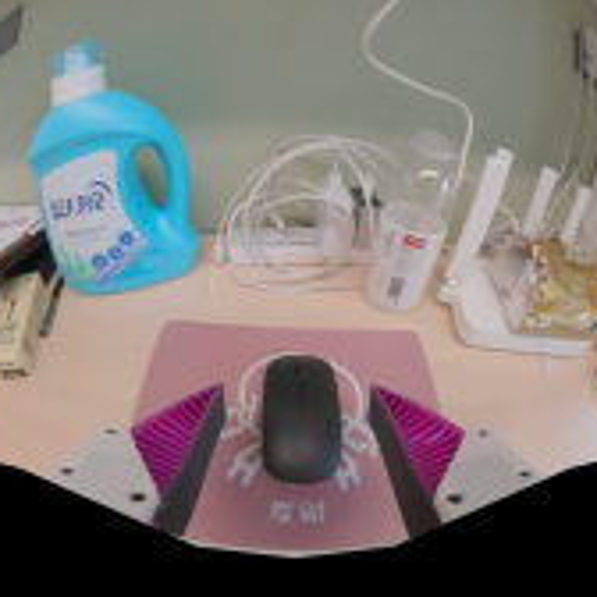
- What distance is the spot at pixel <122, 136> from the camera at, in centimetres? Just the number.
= 21.6
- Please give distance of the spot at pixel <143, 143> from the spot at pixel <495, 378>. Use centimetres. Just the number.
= 41.8
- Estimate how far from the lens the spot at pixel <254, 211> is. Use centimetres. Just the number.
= 38.1
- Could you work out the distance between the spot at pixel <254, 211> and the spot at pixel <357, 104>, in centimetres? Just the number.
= 18.3
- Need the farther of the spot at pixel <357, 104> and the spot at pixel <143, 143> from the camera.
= spot at pixel <357, 104>
